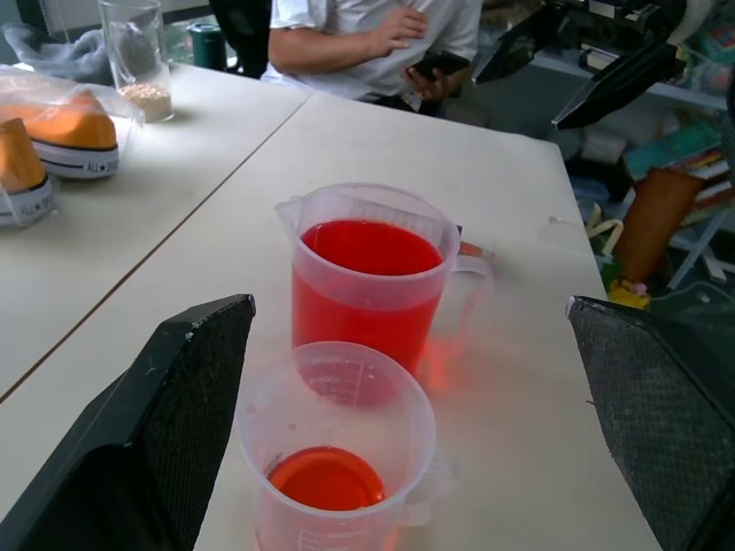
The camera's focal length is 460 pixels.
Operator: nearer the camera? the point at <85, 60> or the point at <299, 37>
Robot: point at <85, 60>
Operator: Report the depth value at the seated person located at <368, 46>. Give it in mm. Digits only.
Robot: 946
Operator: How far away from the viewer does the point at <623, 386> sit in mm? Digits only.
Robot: 79
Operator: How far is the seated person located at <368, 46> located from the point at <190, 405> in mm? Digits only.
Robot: 1014
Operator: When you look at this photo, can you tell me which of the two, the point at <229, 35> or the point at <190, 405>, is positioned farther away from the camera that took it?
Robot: point at <229, 35>
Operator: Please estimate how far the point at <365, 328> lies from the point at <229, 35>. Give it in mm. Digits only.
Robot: 1157
